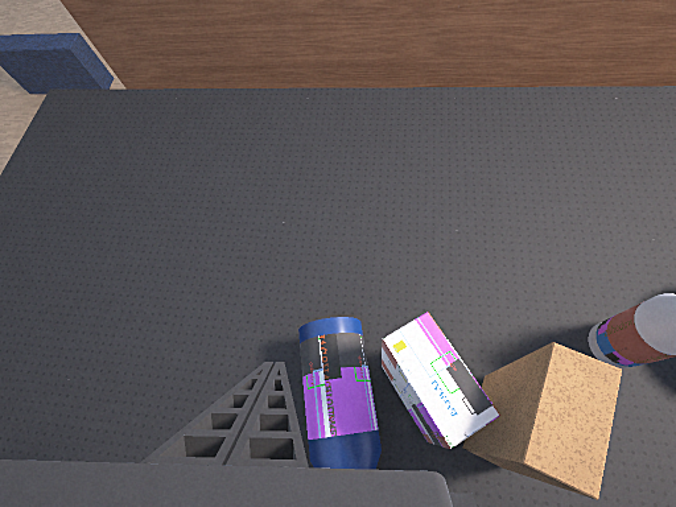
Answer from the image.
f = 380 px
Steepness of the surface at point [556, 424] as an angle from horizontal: 0 degrees
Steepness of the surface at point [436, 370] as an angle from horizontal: 0 degrees
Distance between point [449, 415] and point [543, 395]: 5.9cm
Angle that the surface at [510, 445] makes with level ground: 90 degrees
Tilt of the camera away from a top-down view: 25 degrees
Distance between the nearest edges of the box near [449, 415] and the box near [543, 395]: 0.8cm
